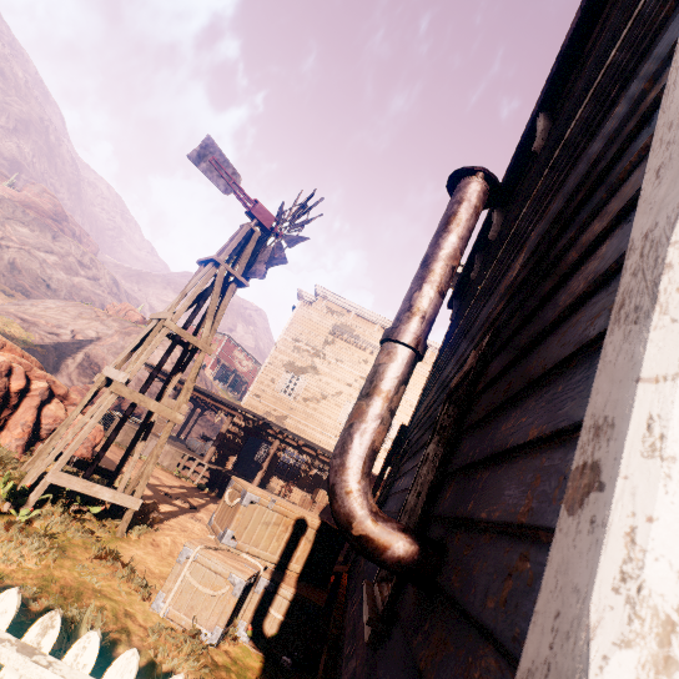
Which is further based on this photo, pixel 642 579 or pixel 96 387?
pixel 96 387

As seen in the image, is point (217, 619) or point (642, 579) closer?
point (642, 579)

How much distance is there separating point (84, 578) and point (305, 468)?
1737 centimetres

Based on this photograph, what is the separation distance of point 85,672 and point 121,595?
11.9 feet

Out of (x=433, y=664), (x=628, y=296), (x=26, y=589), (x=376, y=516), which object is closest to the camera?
(x=628, y=296)

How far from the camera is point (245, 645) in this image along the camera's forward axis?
5.31 meters

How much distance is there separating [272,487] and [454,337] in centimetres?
1821

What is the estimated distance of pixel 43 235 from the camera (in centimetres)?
6385

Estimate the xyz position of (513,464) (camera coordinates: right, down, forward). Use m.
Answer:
(0.48, 0.35, 1.10)

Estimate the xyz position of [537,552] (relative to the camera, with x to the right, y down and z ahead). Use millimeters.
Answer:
(381, 410, 764)

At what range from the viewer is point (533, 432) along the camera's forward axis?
101cm

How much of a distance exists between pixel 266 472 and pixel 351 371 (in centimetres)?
744

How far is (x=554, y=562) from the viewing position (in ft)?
2.04

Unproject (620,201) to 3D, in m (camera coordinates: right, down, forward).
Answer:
(0.78, -0.38, 1.12)

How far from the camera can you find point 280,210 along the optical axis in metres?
10.5

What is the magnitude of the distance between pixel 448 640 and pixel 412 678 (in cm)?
30

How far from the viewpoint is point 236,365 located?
188ft

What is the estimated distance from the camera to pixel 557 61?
14.2 ft

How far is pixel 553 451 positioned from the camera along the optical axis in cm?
89

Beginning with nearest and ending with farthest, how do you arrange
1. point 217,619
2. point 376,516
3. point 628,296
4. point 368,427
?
point 628,296 → point 376,516 → point 368,427 → point 217,619

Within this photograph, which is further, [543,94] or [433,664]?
[543,94]

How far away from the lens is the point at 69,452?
6.44 metres

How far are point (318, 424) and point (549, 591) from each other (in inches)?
886
